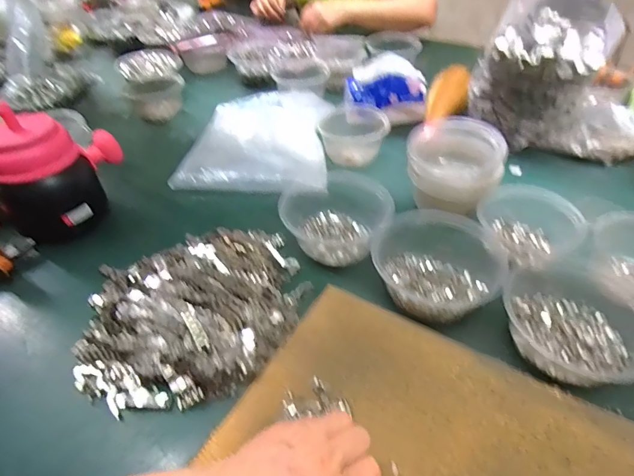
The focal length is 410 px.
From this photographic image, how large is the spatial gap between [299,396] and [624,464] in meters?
0.266

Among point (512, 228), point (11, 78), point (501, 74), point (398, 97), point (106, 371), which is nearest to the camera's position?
point (106, 371)

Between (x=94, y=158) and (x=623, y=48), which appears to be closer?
(x=94, y=158)

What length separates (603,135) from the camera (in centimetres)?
63.2

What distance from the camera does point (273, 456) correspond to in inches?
10.45

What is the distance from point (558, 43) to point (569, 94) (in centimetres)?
8.1

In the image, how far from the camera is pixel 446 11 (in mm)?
1676

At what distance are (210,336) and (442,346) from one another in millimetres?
231

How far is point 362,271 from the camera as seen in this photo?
0.508 m

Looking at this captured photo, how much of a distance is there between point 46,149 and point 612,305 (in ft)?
2.175

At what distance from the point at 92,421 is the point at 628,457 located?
0.450 m

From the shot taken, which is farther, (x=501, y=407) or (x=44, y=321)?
(x=44, y=321)

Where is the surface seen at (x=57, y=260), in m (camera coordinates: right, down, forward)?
(-0.345, 0.030, 0.538)

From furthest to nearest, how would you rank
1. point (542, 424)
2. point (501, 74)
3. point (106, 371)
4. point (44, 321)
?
point (501, 74), point (44, 321), point (106, 371), point (542, 424)

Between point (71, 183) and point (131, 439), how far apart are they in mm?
341

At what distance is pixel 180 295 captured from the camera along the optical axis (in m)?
0.397

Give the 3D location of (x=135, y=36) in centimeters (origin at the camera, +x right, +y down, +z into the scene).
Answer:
(-43.7, -48.4, 97.5)

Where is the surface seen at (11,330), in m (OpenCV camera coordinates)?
(-0.342, 0.103, 0.453)

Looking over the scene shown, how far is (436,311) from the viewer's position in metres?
0.413

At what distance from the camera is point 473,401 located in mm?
363

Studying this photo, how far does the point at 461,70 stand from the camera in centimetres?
76.4

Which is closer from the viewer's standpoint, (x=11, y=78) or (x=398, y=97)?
(x=398, y=97)

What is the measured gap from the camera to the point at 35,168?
19.24 inches
